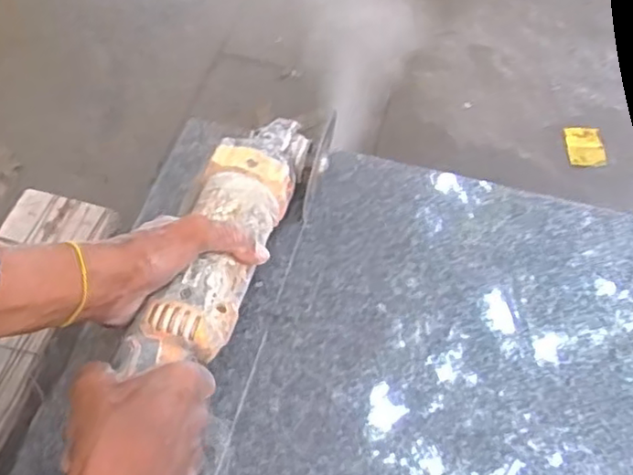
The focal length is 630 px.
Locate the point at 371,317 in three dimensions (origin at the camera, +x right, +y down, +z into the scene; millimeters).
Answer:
(46, 67, 530)

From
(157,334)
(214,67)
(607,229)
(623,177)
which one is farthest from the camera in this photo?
(214,67)

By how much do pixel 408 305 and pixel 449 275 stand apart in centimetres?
4.7

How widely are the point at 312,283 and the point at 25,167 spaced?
46.5 centimetres

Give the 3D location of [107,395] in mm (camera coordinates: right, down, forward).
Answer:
(-120, 91, 364)

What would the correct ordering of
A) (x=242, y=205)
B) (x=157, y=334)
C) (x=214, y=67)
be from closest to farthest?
(x=157, y=334)
(x=242, y=205)
(x=214, y=67)

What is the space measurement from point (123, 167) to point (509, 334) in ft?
1.745

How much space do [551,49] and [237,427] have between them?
2.361 feet

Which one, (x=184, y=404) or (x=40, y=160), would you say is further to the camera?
(x=40, y=160)

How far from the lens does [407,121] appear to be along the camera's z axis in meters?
0.852

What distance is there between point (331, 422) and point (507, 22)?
2.313 feet

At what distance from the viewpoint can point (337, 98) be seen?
2.813ft

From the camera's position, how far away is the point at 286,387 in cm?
50.1

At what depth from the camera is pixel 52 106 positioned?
0.839 m

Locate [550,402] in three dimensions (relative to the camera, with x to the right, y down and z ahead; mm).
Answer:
(182, 128, 492)

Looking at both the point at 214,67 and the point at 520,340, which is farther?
the point at 214,67

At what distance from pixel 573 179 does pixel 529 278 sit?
1.014ft

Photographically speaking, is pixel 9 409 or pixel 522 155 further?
pixel 522 155

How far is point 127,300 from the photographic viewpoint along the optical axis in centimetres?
43.0

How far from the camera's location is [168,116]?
0.849m

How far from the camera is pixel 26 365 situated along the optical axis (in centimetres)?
53.0

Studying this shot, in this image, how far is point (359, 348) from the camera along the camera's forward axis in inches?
20.34

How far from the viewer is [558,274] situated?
0.550m
